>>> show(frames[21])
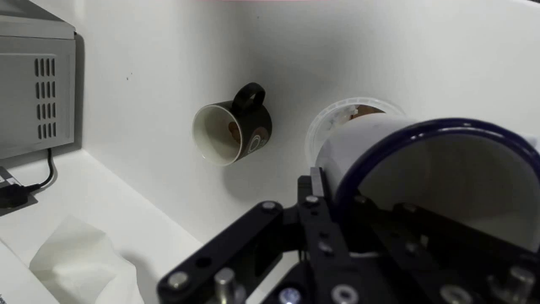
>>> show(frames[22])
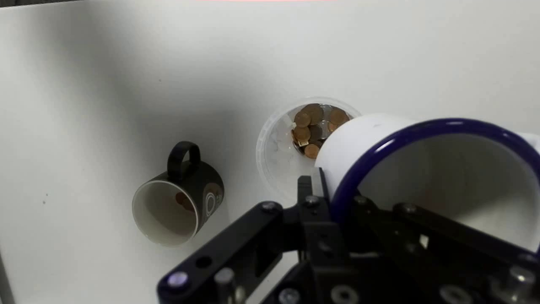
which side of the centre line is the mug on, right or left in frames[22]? right
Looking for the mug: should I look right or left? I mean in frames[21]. right
